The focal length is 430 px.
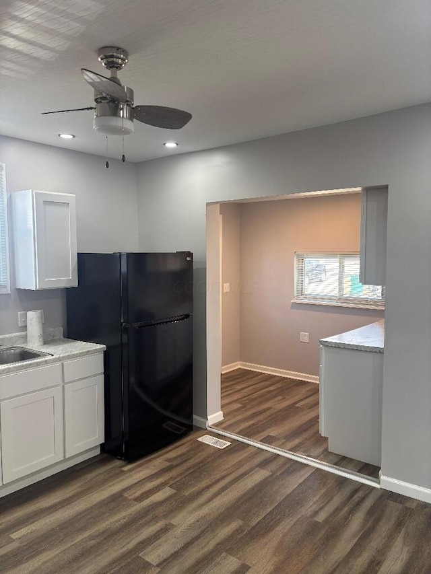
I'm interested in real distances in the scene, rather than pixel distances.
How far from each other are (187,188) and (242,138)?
2.45 feet

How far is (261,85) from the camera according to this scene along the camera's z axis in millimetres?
2277

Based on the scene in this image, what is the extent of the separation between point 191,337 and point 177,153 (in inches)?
65.5

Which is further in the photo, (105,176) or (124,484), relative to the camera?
(105,176)

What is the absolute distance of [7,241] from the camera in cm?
332

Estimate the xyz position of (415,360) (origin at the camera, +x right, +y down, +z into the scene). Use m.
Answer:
(1.26, 0.46, 2.70)

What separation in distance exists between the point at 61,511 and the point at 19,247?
1.91 metres

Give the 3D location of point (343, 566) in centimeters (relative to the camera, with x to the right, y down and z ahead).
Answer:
(65, 142, 217)

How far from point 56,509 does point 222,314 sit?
3224mm

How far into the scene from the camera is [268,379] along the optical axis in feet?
17.4

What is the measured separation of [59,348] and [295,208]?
10.4ft

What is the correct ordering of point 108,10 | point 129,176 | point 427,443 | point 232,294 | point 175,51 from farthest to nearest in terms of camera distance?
point 232,294 > point 129,176 > point 427,443 > point 175,51 > point 108,10

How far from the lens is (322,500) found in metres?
2.75

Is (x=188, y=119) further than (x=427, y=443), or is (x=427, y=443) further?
(x=427, y=443)

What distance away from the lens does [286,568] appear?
2158 mm

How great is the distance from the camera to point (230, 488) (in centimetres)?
290

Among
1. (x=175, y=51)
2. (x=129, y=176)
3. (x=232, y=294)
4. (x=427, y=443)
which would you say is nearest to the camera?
(x=175, y=51)

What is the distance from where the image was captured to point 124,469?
3.17 metres

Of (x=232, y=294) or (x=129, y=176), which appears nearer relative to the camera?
(x=129, y=176)

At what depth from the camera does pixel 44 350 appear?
3.19m

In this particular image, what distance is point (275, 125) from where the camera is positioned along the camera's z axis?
3029 millimetres

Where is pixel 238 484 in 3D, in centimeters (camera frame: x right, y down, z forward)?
(16, 136, 294)

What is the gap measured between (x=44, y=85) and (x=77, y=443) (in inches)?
94.3
